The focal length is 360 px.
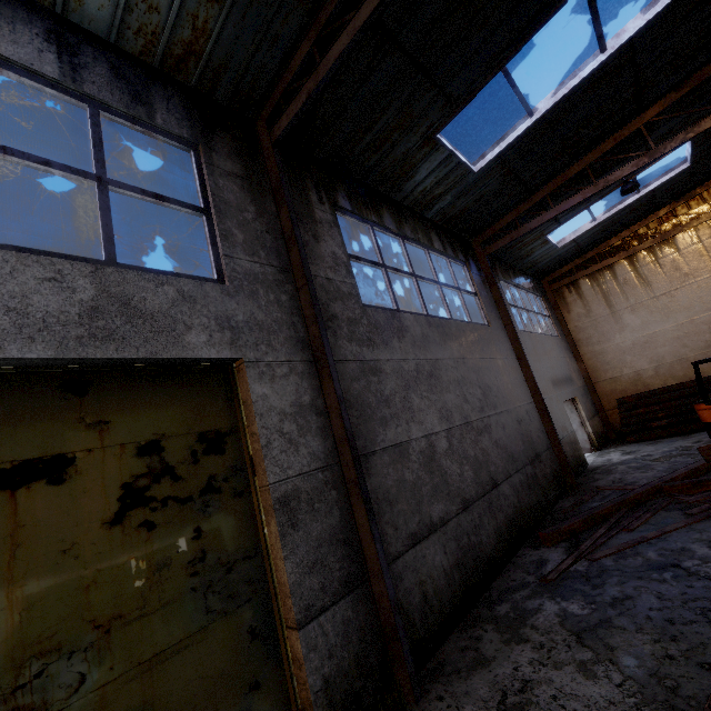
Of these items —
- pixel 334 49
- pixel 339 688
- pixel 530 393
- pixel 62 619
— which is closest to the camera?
pixel 62 619

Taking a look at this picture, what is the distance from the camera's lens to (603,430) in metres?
15.4

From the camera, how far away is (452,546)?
5.36m

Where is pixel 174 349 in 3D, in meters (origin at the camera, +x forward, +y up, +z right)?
(3.45, 0.06, -1.75)

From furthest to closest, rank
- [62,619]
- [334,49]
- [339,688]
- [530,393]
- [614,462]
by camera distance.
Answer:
[614,462] > [530,393] > [334,49] > [339,688] > [62,619]

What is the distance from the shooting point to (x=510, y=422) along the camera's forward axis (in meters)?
8.56

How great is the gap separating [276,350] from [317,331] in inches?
25.2

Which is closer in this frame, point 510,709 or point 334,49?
point 510,709

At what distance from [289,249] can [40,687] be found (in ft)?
15.5

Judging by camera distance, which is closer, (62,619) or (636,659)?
(62,619)

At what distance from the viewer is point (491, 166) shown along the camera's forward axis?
8570 mm

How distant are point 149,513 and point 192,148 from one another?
14.3 ft

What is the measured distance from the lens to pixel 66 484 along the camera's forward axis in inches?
107

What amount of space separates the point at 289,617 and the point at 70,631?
5.71 ft

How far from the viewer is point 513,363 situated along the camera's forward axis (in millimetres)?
10266

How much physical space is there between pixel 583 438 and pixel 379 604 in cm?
1331

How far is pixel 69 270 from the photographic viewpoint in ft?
10.0

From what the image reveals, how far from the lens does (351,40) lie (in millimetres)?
4262

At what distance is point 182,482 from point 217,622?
4.01 feet

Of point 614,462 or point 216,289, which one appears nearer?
point 216,289

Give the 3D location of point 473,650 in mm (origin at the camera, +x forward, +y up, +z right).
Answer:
(4242, -3520, 1412)

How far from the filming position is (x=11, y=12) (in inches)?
138

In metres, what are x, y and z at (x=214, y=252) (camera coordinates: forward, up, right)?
(4.28, 1.24, -1.69)
